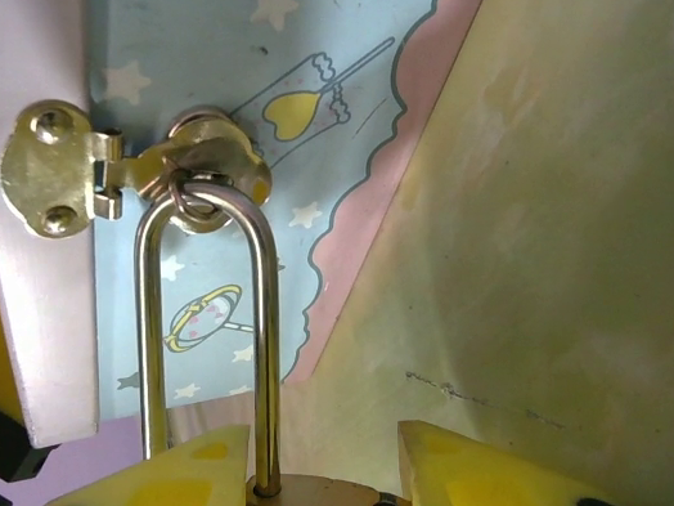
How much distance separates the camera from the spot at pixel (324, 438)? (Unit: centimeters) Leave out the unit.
14.6

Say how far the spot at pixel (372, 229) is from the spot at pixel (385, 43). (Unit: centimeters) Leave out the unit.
4.3

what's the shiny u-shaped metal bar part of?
a padlock

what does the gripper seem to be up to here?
it seems to be handling a padlock on a box's latch.

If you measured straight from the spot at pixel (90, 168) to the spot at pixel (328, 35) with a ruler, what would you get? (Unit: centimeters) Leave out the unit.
4.1

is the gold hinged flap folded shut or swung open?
it's folded shut over the metal loop.

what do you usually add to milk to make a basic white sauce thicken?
butter and flour

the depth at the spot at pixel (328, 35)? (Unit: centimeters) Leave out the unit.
7.8

